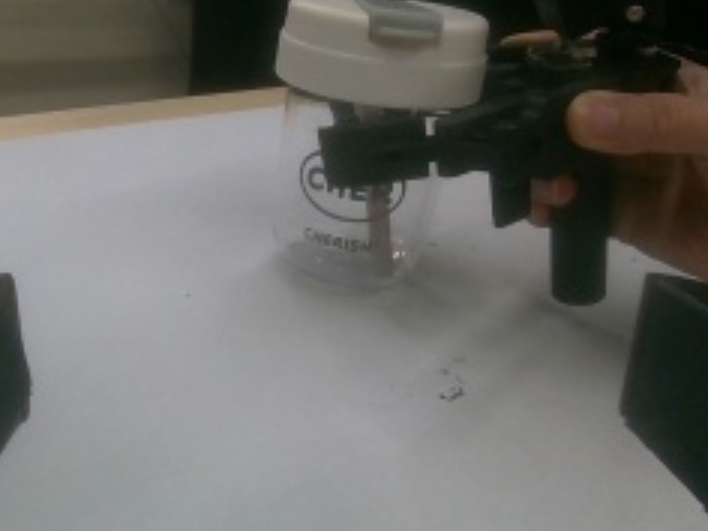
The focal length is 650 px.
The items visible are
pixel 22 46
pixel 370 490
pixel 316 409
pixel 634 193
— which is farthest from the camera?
pixel 22 46

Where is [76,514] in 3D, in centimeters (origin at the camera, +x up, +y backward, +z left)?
(-6.9, -17.0, 7.6)

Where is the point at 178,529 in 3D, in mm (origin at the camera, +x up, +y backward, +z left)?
(-73, -174, 48)

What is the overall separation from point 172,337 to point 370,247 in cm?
9.2

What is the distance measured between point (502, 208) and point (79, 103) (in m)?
1.598

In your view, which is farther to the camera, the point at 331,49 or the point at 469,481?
the point at 331,49

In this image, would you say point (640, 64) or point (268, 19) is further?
point (268, 19)

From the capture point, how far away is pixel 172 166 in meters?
0.391

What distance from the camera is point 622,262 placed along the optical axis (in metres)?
0.391

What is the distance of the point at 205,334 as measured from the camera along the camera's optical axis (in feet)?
0.827

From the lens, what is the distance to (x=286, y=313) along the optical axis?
0.278 m

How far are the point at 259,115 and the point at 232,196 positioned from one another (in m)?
0.158

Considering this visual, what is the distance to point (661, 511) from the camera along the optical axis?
0.223m

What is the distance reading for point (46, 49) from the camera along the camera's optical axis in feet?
4.845

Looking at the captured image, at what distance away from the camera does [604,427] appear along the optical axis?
0.255 m

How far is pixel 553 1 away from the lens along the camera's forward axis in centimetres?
24.8

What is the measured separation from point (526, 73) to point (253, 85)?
1.374 metres
